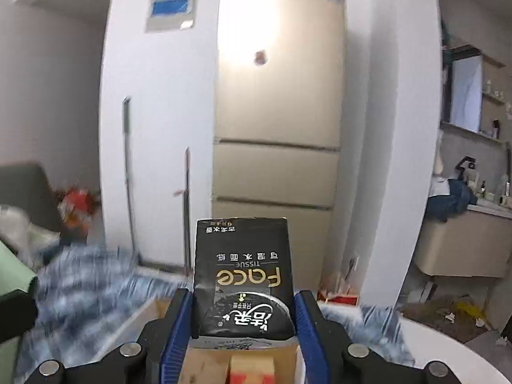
> How broad is the black tissue pack?
4.3cm
> So how far away from us is the plaid cloth at (x=92, y=289) in this picture?
46.0cm
> Between the plaid cloth at (x=92, y=289) and the black tissue pack at (x=242, y=282), how far is it?
44.7cm
> Looking at this photo, what's the depth of the black tissue pack?
12.0cm
